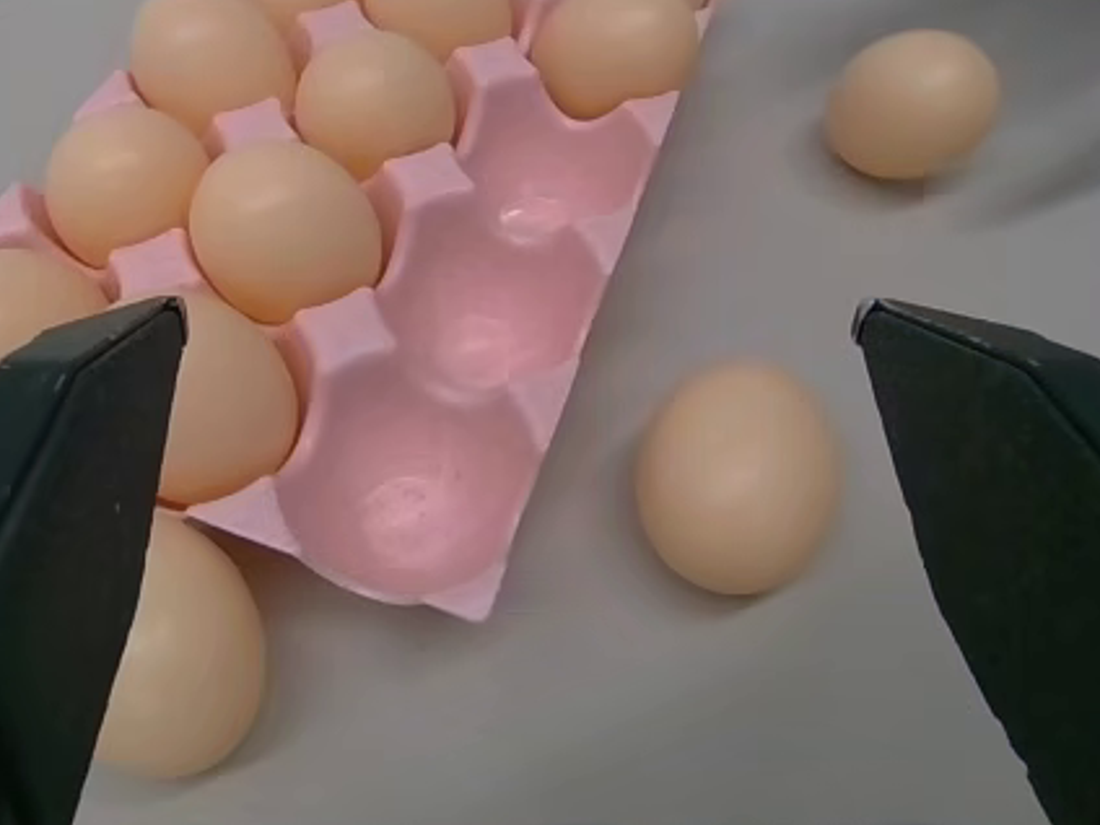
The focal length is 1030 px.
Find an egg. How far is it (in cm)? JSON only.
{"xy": [911, 102], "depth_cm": 25.9}
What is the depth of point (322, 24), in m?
0.265
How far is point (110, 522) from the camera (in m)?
0.081
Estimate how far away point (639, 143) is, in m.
0.243
